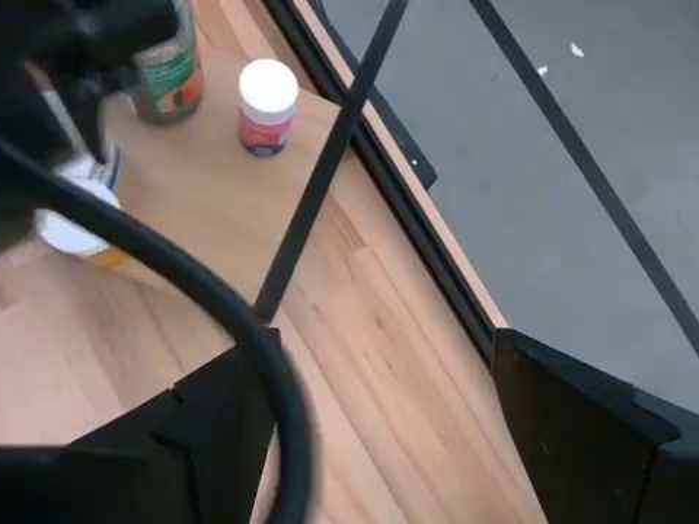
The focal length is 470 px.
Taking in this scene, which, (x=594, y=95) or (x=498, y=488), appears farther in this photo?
(x=594, y=95)

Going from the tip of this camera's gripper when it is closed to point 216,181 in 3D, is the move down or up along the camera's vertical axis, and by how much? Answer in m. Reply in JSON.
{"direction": "up", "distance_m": 0.082}

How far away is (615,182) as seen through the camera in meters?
1.576

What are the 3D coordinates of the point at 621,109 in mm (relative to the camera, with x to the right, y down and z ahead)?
(943, -528, 1640)

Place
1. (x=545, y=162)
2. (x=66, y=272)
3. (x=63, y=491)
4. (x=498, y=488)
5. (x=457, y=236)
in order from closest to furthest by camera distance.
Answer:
1. (x=63, y=491)
2. (x=66, y=272)
3. (x=498, y=488)
4. (x=457, y=236)
5. (x=545, y=162)

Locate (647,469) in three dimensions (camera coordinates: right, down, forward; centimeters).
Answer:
(3.9, 2.7, 6.1)

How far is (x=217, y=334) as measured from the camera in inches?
15.21

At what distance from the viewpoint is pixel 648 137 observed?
1.645 metres

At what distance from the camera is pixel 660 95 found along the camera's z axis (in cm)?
169.3

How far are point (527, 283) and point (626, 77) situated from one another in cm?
87.7

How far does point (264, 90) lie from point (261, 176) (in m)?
0.082

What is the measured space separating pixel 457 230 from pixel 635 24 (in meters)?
1.111

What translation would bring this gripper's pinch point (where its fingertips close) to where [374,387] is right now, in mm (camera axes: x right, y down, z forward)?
(12, 89, 297)

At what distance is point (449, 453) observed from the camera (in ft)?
1.342

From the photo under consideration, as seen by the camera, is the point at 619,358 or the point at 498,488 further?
the point at 619,358

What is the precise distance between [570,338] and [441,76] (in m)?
0.907

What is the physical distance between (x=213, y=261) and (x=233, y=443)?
0.294 metres

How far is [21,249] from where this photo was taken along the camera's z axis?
0.367 meters

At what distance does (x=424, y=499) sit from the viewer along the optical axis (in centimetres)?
39.7

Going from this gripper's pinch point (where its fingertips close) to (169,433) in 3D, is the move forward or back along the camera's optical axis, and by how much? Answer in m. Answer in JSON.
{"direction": "back", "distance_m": 0.049}

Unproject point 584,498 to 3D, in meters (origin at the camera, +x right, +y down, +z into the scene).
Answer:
(0.037, 0.037, 0.074)

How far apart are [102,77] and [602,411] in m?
0.173

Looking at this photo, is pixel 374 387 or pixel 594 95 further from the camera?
pixel 594 95

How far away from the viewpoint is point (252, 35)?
1.466 ft

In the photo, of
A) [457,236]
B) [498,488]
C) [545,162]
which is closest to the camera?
[498,488]

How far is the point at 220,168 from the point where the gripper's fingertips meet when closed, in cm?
29.6

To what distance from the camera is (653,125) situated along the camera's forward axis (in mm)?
1659
